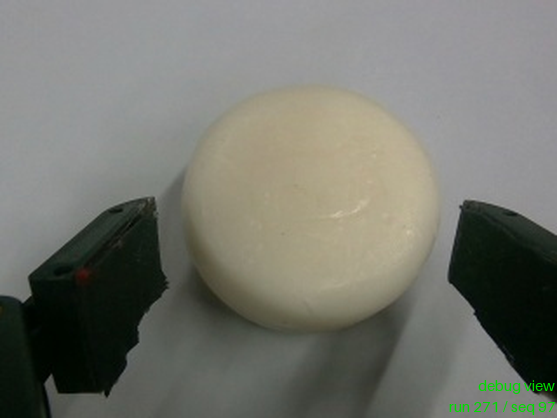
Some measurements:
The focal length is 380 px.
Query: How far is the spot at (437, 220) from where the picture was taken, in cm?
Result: 9.8
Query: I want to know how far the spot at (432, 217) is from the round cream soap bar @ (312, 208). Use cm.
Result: 3.1
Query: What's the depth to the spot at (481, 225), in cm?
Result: 8.5
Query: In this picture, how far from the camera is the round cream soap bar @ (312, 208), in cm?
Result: 9.2
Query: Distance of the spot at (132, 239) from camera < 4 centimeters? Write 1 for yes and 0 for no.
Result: 0
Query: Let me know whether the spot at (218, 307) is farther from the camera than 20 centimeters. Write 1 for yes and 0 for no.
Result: 0
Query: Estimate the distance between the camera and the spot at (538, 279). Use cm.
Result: 7.0
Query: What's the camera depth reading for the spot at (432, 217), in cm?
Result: 9.7
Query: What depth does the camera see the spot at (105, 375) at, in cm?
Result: 6.7
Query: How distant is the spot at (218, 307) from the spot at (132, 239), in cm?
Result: 4.3
